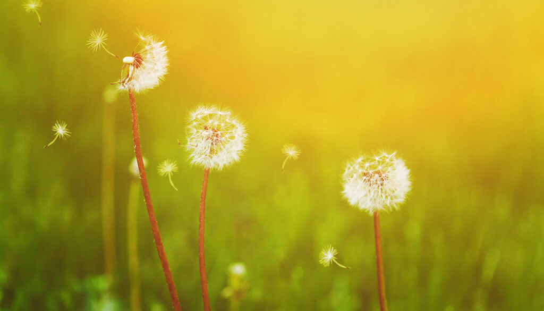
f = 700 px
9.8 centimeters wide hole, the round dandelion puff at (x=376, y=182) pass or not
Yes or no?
Yes.
